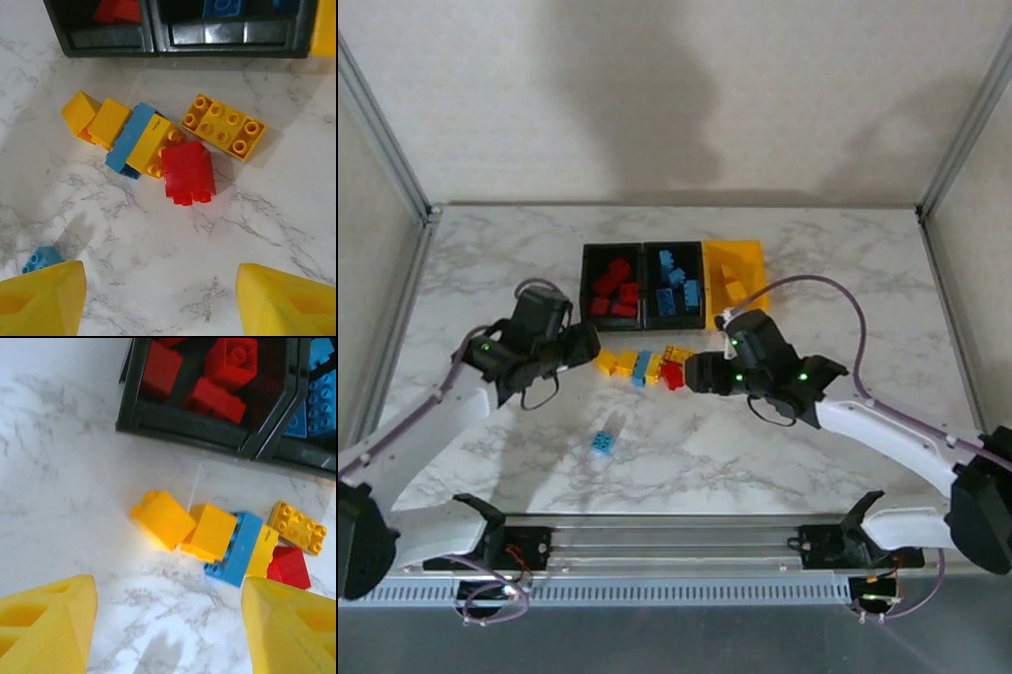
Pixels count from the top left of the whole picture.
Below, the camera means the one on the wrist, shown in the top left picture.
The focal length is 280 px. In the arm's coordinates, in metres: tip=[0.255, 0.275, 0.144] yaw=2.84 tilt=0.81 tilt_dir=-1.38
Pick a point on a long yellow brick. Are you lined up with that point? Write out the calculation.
Long yellow brick: pixel (223, 127)
Spot straight below the gripper: (239, 259)
Error right in the image ≈ -0.001 m
Error up in the image ≈ 0.099 m
Image right, in the arm's axes = (cos(yaw), sin(yaw)) = (cos(2.84), sin(2.84)) = (-0.955, 0.297)
Image up, in the arm's axes = (-sin(yaw), cos(yaw)) = (-0.297, -0.955)
Move = error right × image right + error up × image up = -0.001 × (-0.955, 0.297) + 0.099 × (-0.297, -0.955) = (-0.028, -0.095) m
Goal = tip + move = (0.255, 0.275) + (-0.028, -0.095) = (0.227, 0.180) m
Length of the move = √((-0.028)² + (-0.095)²) = 0.099 m
Lined up (within 0.02 m)? 0.099 ≥ 0.02, so no
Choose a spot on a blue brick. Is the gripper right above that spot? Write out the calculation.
Blue brick: pixel (129, 140)
Spot straight below the gripper: (239, 259)
Error right in the image ≈ -0.078 m
Error up in the image ≈ 0.097 m
Image right, in the arm's axes = (cos(yaw), sin(yaw)) = (cos(2.84), sin(2.84)) = (-0.955, 0.297)
Image up, in the arm's axes = (-sin(yaw), cos(yaw)) = (-0.297, -0.955)
Move = error right × image right + error up × image up = -0.078 × (-0.955, 0.297) + 0.097 × (-0.297, -0.955) = (0.046, -0.116) m
Goal = tip + move = (0.255, 0.275) + (0.046, -0.116) = (0.301, 0.159) m
Length of the move = √(0.046² + (-0.116)²) = 0.125 m
Lined up (within 0.02 m)? 0.125 ≥ 0.02, so no
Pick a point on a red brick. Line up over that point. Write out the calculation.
Red brick: pixel (187, 173)
Spot straight below the gripper: (239, 259)
Error right in the image ≈ -0.027 m
Error up in the image ≈ 0.063 m
Image right, in the arm's axes = (cos(yaw), sin(yaw)) = (cos(2.84), sin(2.84)) = (-0.955, 0.297)
Image up, in the arm's axes = (-sin(yaw), cos(yaw)) = (-0.297, -0.955)
Move = error right × image right + error up × image up = -0.027 × (-0.955, 0.297) + 0.063 × (-0.297, -0.955) = (0.007, -0.068) m
Goal = tip + move = (0.255, 0.275) + (0.007, -0.068) = (0.262, 0.207) m
Length of the move = √(0.007² + (-0.068)²) = 0.068 m
Lined up before moving (within 0.02 m)? 0.068 ≥ 0.02, so no
